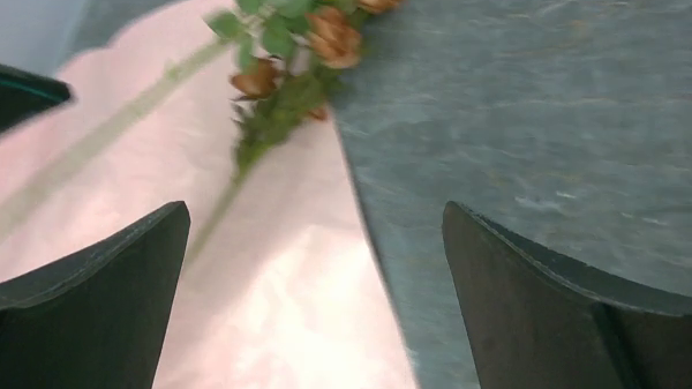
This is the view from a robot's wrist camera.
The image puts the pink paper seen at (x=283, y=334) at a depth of 16.1 inches.
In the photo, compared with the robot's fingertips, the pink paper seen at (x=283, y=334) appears lower.
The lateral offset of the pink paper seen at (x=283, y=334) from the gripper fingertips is 1.3 inches left.
